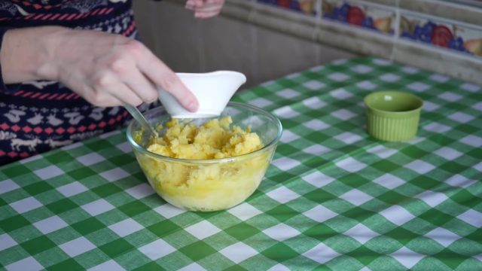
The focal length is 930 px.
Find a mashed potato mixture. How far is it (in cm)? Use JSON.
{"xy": [210, 172], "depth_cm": 121.4}
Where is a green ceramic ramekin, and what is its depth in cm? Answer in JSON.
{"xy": [392, 115], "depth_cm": 143.3}
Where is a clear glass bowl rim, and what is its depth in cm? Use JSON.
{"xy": [208, 160], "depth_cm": 120.2}
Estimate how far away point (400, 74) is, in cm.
174.7
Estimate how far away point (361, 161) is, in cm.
140.0
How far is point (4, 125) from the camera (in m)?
1.536
